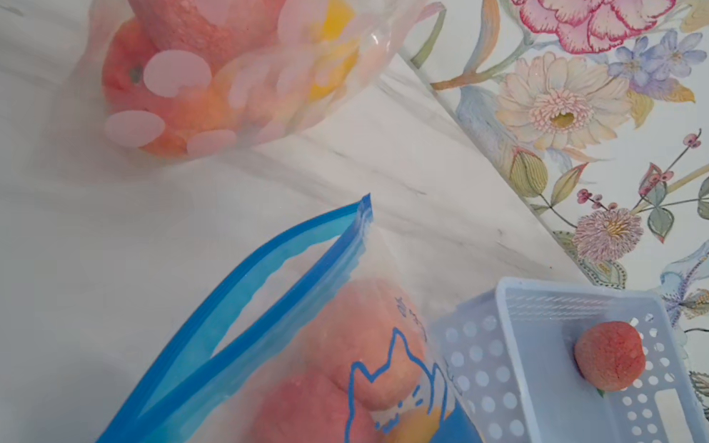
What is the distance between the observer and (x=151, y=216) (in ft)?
0.792

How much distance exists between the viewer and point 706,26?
461 millimetres

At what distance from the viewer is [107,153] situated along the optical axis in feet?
0.783

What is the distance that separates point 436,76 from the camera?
531 mm

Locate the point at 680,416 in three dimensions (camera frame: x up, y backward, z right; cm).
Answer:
(-18.5, -46.5, 32.6)

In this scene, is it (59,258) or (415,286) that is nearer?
(59,258)

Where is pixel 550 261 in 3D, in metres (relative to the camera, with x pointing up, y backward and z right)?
(-0.046, -0.550, 0.223)

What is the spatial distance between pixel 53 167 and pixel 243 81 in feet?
0.307

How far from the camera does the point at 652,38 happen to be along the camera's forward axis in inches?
18.71

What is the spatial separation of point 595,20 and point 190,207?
1.343 feet

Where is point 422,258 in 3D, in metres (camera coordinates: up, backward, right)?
(-0.029, -0.384, 0.054)

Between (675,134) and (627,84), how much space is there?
0.084 metres

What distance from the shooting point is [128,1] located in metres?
0.173

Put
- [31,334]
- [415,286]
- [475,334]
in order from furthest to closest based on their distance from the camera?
[415,286]
[475,334]
[31,334]

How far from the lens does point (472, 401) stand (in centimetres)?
28.5

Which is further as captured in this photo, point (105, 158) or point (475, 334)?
point (475, 334)

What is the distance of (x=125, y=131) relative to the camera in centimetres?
21.8

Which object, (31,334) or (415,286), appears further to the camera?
(415,286)

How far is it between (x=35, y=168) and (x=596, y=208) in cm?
59.1

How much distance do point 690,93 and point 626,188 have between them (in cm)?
11.5

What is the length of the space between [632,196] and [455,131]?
0.254 m

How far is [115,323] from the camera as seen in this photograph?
0.208 m

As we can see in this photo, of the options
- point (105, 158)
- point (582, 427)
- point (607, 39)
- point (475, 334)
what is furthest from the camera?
point (607, 39)
